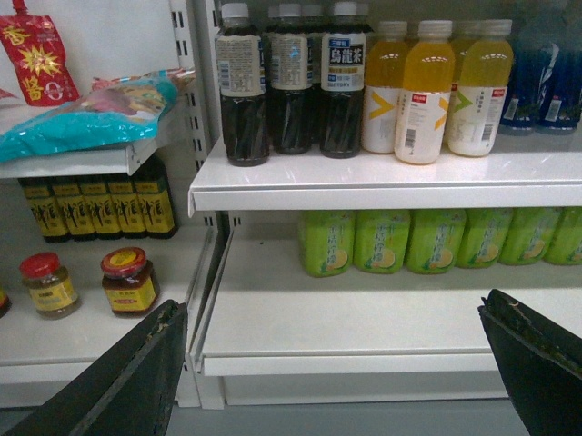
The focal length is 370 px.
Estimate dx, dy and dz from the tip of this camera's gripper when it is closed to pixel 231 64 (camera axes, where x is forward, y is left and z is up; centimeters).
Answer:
(38.0, 9.5, 23.4)

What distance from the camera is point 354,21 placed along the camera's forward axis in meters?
0.501

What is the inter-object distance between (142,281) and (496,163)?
592 millimetres

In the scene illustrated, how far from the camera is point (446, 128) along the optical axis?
0.589 metres

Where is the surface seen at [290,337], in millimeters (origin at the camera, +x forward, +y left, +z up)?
(609, 12, -186)

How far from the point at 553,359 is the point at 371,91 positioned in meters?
0.523

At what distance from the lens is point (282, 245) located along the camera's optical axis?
2.750ft

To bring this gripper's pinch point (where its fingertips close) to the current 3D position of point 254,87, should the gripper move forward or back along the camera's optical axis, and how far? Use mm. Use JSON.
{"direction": "forward", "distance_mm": 398}

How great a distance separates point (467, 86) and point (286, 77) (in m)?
0.261

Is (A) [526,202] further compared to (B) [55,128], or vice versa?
(A) [526,202]

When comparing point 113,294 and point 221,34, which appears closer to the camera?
point 221,34

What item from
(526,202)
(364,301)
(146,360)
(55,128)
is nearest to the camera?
(146,360)

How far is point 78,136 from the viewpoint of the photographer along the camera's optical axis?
0.427m

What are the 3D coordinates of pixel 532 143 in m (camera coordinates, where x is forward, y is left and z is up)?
(0.624, -0.402, 0.140)

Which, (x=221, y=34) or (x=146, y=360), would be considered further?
(x=221, y=34)

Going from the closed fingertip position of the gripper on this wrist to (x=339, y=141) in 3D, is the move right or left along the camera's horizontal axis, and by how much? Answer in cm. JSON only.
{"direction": "right", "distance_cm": 5.5}

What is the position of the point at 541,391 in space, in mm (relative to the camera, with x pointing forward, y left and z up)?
(80, -54, -37)

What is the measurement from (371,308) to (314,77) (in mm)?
402

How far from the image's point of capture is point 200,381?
25.15 inches

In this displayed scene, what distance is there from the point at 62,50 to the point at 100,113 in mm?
354

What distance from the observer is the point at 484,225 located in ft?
2.253

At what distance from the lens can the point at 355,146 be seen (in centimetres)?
57.1

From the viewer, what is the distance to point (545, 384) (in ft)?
0.259

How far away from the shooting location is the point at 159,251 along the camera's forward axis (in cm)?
82.2

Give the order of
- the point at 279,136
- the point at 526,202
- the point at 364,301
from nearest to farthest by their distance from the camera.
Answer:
the point at 526,202
the point at 279,136
the point at 364,301

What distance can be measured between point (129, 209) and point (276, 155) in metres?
0.423

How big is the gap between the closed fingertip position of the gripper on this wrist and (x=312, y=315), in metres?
0.565
